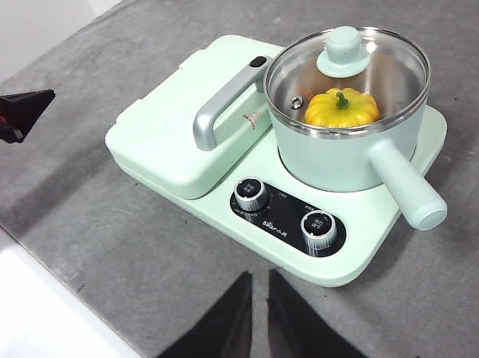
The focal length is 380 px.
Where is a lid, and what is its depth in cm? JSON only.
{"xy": [383, 65], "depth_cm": 37.8}
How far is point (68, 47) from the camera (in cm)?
81.7
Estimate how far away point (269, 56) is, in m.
0.448
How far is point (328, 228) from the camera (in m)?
0.355
